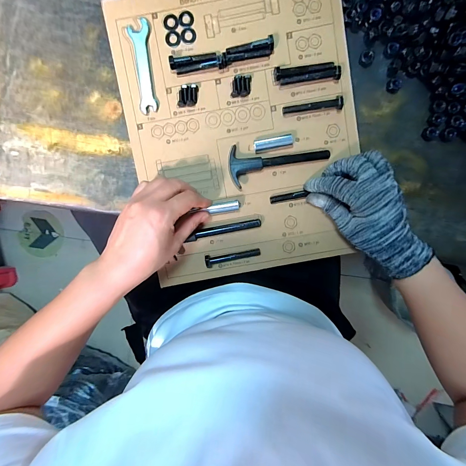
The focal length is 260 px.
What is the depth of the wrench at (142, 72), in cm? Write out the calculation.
Edges: (139, 18), (156, 112)
Physical size parallel to the image plane ~ 12.5 cm
Size in the image = sqrt((156 - 139)**2 + (112 - 18)**2) = 96 px
Depth = focal length * physical size / size in the image = 260 * 12.5 / 96 = 33.9 cm
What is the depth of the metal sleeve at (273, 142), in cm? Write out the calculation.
Edges: (253, 147), (293, 138)
Physical size parallel to the image plane ~ 5.5 cm
Size in the image = sqrt((293 - 253)**2 + (147 - 138)**2) = 41 px
Depth = focal length * physical size / size in the image = 260 * 5.5 / 41 = 34.9 cm
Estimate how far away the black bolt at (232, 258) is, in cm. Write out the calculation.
Edges: (204, 262), (260, 254)
Physical size parallel to the image plane ~ 7.7 cm
Size in the image = sqrt((260 - 204)**2 + (262 - 254)**2) = 57 px
Depth = focal length * physical size / size in the image = 260 * 7.7 / 57 = 35.1 cm
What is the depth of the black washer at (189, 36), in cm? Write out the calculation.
Edges: (188, 27), (188, 44)
Physical size parallel to the image plane ~ 2.1 cm
Size in the image = 44 - 27 = 17 px
Depth = focal length * physical size / size in the image = 260 * 2.1 / 17 = 32.1 cm
